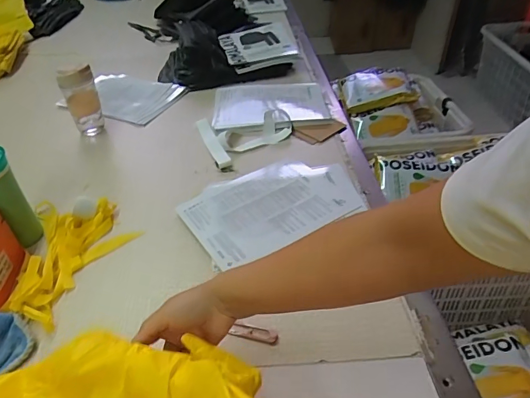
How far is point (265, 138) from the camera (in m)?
0.93
